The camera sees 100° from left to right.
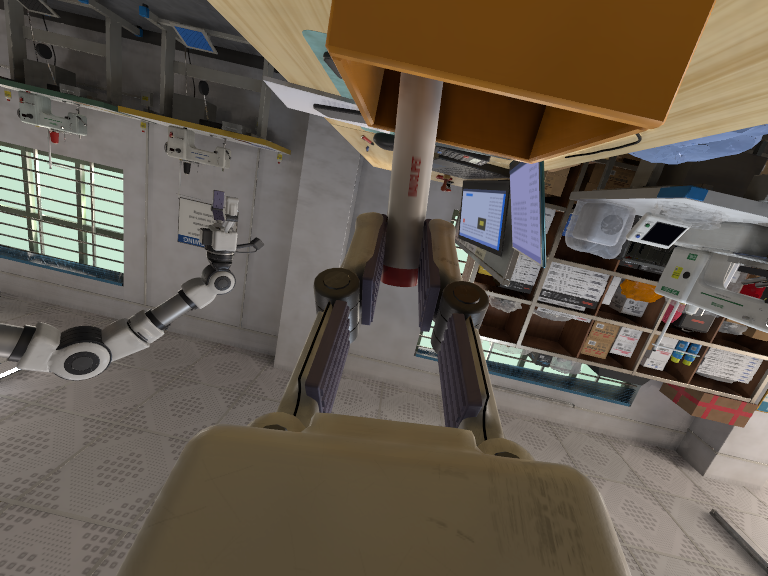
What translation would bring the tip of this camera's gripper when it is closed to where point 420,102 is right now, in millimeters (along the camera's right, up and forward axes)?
(6, 58, -14)

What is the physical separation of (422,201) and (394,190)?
12 millimetres

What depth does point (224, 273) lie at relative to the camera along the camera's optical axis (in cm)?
80.6

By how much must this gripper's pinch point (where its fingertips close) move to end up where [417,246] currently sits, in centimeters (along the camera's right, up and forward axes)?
(0.7, 0.6, 0.3)

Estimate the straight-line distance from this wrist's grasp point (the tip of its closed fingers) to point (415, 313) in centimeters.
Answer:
329.4

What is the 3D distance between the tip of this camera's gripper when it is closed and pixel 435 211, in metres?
3.104

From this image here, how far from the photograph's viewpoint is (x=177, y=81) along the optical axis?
2964mm

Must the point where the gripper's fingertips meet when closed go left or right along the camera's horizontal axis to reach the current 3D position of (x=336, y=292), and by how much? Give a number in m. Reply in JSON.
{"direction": "left", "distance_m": 0.022}

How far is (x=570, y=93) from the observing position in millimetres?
72

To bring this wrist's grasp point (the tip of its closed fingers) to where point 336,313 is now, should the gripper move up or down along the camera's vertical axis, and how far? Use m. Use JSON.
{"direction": "down", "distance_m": 0.020}

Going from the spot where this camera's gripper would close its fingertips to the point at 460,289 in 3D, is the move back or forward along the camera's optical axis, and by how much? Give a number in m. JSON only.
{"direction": "back", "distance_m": 0.033}

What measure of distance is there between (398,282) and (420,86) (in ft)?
0.250

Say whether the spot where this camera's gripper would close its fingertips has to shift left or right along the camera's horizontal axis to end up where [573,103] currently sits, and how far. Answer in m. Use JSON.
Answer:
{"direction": "right", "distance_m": 0.036}

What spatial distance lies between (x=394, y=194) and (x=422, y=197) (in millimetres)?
12

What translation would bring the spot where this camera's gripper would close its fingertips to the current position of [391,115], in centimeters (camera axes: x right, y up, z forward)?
(-0.4, 6.6, 0.9)

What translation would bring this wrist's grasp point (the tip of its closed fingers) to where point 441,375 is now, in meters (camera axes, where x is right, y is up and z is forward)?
(0.011, -0.041, -0.032)

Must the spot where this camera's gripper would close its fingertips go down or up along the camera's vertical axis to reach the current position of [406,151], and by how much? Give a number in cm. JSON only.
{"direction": "up", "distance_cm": 4.2}

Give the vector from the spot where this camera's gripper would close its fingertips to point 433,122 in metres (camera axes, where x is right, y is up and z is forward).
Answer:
(0.012, 0.052, -0.010)

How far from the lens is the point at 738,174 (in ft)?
4.216

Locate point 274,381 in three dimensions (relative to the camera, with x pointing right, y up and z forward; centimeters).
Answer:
(-109.8, -93.7, 321.5)
